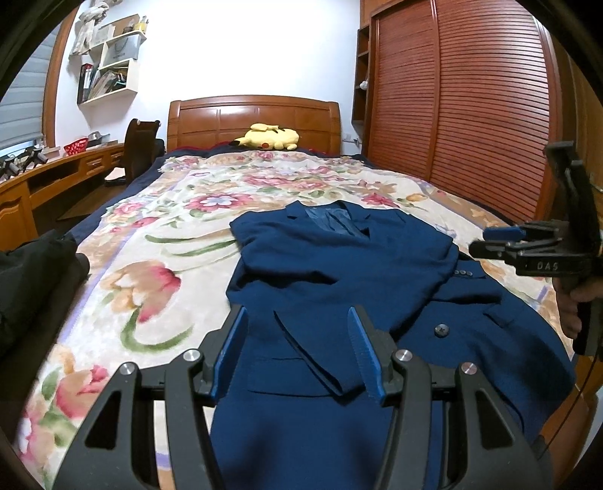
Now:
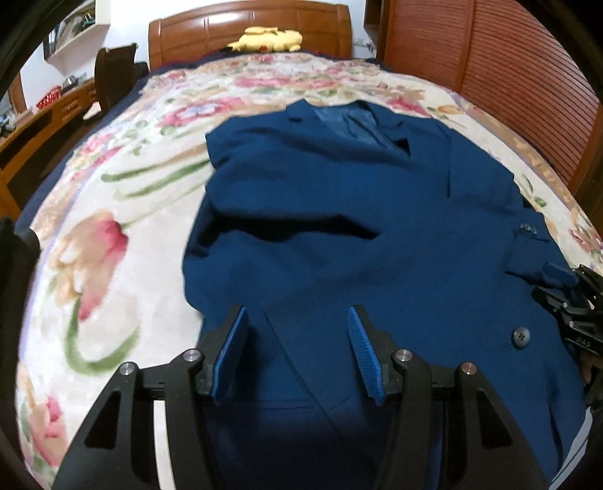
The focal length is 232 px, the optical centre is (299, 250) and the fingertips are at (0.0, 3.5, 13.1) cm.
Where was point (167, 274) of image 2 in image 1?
[214, 300]
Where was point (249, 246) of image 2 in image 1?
[266, 288]
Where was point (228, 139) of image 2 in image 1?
[248, 228]
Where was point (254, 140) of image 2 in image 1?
[266, 230]
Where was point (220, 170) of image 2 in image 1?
[247, 247]
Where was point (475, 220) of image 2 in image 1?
[405, 272]
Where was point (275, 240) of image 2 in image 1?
[280, 287]
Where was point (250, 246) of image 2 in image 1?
[266, 288]
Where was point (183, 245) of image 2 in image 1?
[225, 286]
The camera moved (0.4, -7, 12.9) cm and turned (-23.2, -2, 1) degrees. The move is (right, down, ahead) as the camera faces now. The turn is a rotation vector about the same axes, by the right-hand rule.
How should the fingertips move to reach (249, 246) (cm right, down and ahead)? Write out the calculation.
In image 1: (266, 288)
Lens distortion: small
Corrected for the turn = (266, 288) rotated by (23.2, 2, -1) degrees = (274, 193)
Disparity in y = 193 − 246 = -53 px
Pixels from centre = 193 − 250 = -57 px
Depth = (focal length × move down − pixels from centre × move ahead) / disparity = (232 × (-7) − (-57) × 12.9) / (-53) = (-1624 − (-735.3)) / (-53) = -888.7 / (-53) = 16.8 cm
Right of the camera = (x − centre x) × depth / focal length = (249 − 299) × 16.8 / 232 = -3.6 cm
Down from the camera = (y − centre y) × depth / focal length = (246 − 250) × 16.8 / 232 = -0.3 cm
Offset = (right, down, depth) − fingertips = (-3.6, -0.3, 16.8) − (0.0, 3.5, 13.1) = (-3.6, -3.8, 3.7) cm
Between the fingers? no
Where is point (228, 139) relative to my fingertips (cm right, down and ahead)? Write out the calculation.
In image 1: (248, 228)
Lens distortion: too large to triangulate
Estimated depth ≈ 22.8 cm
Right of the camera ≈ -8.0 cm
Down from the camera ≈ -12.4 cm
Offset = (right, down, depth) − fingertips = (-8.0, -12.4, 22.8) − (0.0, 3.5, 13.1) = (-8.0, -15.9, 9.7) cm
Between the fingers? no
